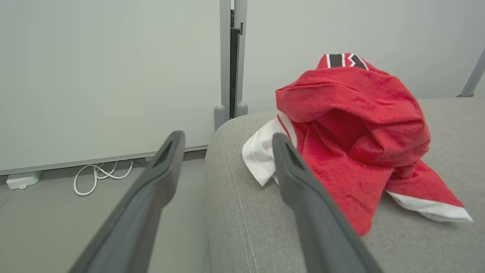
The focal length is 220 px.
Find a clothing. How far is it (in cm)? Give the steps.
Pixel: (350, 120)
Endpoints: (277, 101), (464, 209)
Size in pixels = sqrt((464 - 277)**2 + (209 - 101)**2) = 216 px
Physical size ~ 22.6 cm
Distance from the camera = focal length * physical size / size in pixels = 220 * 22.6 / 216 = 23.0 cm
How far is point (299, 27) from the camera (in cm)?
67.1
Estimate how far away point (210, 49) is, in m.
0.658
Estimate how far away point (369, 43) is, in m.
0.741
